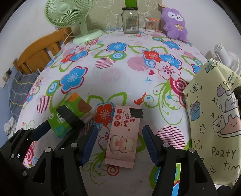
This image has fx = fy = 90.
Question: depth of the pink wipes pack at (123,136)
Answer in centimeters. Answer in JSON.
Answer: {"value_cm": 12.1}

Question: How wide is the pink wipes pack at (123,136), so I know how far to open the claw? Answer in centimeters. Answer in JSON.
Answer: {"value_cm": 3.9}

